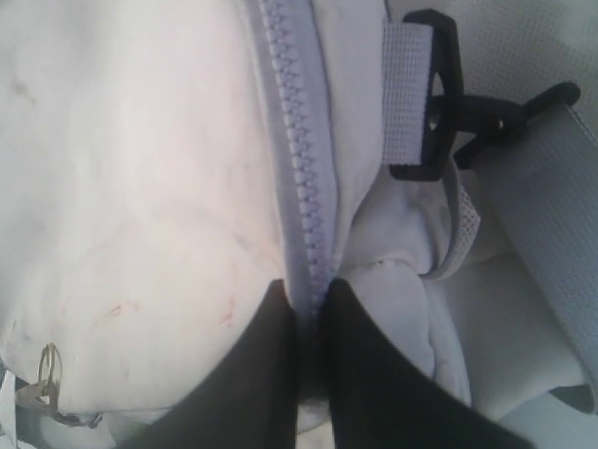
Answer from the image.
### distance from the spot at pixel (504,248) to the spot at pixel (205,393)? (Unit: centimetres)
14.3cm

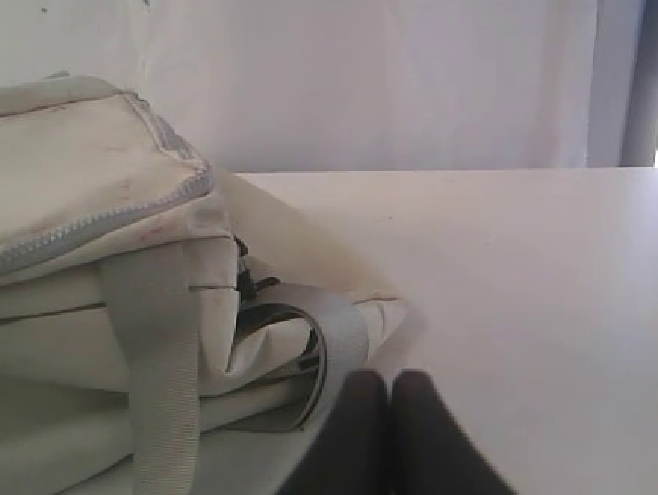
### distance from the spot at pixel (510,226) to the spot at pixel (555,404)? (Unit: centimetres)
25.0cm

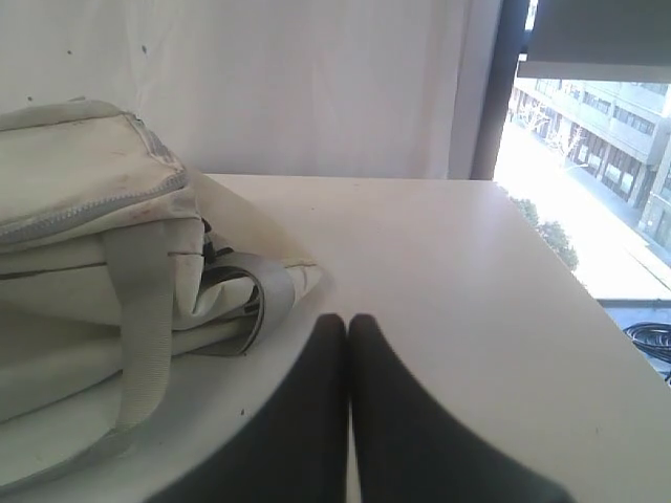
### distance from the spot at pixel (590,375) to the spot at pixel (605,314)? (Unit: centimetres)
10.1cm

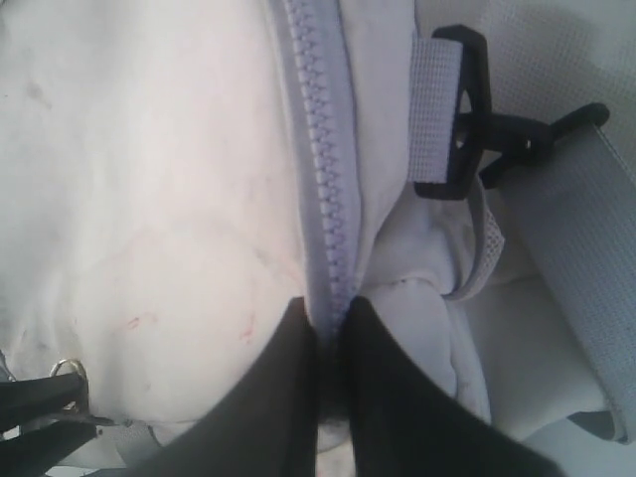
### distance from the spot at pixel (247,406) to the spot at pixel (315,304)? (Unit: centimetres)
3.0cm

